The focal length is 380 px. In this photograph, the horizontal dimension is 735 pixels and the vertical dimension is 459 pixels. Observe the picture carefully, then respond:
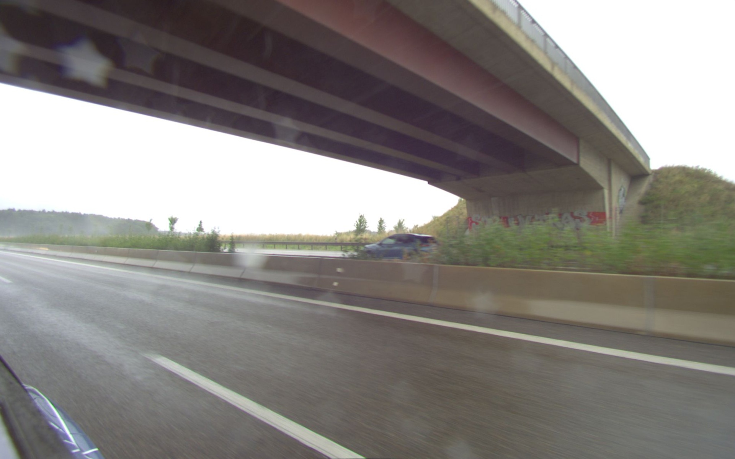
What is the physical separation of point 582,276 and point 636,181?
3163 centimetres

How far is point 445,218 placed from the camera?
39.1m

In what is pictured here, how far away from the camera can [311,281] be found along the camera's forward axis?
10018 mm

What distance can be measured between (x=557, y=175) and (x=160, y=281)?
22.0m

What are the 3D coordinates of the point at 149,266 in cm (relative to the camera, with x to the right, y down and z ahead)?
(-941, 167, 1690)

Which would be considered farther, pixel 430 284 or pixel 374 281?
pixel 374 281

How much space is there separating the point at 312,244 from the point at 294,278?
86.1 feet

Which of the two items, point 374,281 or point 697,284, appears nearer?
point 697,284

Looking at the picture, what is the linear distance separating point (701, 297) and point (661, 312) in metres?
0.49

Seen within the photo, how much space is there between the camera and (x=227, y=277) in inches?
498

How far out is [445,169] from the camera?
23150 mm

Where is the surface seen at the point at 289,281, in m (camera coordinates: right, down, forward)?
(-2.00, 1.44, 10.56)

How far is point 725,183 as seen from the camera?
27467 mm

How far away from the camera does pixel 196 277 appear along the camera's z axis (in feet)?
44.5

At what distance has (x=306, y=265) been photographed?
33.8ft

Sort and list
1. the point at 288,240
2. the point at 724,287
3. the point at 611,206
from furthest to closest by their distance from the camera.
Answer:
the point at 288,240, the point at 611,206, the point at 724,287

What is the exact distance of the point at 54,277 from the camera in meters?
14.2

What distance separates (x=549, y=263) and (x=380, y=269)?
3.48m

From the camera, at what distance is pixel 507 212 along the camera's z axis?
2965 centimetres

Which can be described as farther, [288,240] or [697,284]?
[288,240]

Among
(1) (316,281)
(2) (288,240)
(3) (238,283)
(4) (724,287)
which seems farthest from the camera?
(2) (288,240)

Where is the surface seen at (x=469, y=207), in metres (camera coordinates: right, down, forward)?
(10.77, -2.04, 38.07)

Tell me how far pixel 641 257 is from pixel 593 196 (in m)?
22.7
